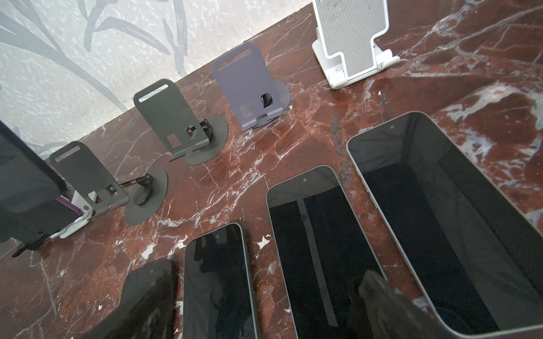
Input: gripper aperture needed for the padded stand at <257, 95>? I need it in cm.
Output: Approx. 5.8 centimeters.
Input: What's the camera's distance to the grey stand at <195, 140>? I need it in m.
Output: Approx. 0.248 meters.
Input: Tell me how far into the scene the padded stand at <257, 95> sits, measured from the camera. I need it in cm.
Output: Approx. 23.1 centimeters.
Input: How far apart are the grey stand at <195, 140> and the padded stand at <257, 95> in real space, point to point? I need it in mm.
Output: Approx. 96 millimeters.
